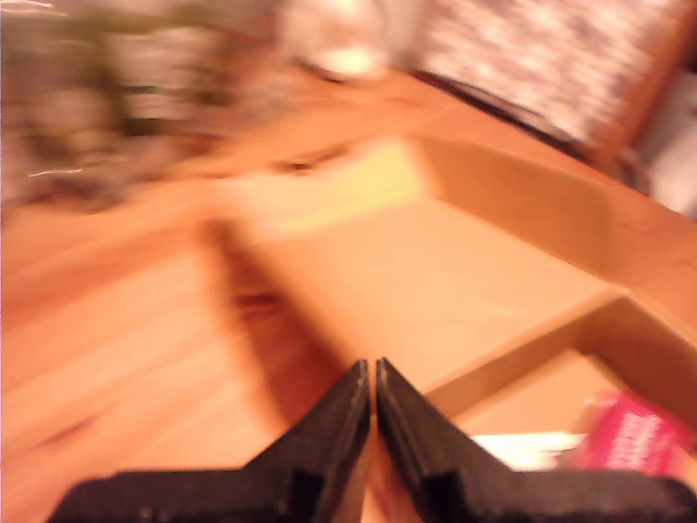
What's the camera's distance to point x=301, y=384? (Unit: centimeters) Estimated at 36.7 centimeters.
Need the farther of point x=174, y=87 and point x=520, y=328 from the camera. Point x=174, y=87, I'd say.
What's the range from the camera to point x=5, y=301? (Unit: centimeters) 40.0 centimeters, roughly.
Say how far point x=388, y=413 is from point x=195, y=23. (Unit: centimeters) It comes to 47.6 centimeters.
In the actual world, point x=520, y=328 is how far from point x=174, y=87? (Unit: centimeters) That's roughly 39.9 centimeters.
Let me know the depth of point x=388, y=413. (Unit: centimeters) Estimated at 9.7 centimeters.
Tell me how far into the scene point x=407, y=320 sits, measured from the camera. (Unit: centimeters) About 34.3 centimeters.
